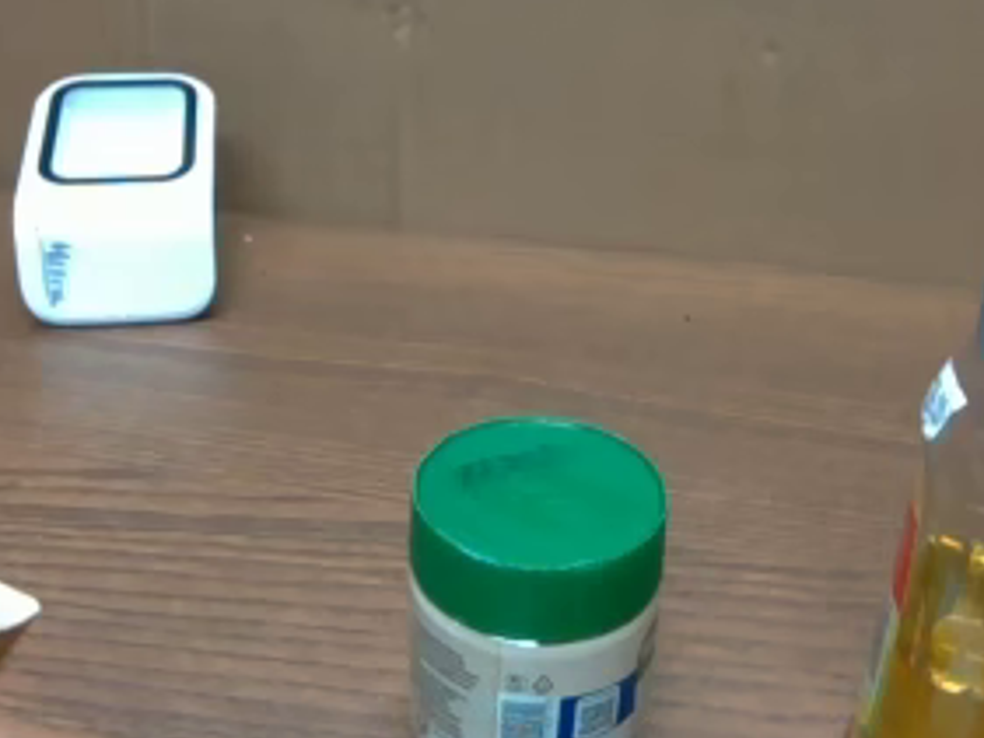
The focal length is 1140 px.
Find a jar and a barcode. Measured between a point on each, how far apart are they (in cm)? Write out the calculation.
Jar: pixel (541, 501), depth ≈ 28.4 cm
Barcode: pixel (527, 711), depth ≈ 28.0 cm
Gap in the image plane ≈ 5.1 cm
Depth gap = 28.4 - 28.0 = 0.4 cm
Distance = sqrt(gap in the image plane^2 + depth gap^2) = sqrt(5.1^2 + 0.4^2) = 5.1 cm
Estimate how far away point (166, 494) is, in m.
0.422
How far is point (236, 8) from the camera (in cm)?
62.4
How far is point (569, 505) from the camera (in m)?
0.285
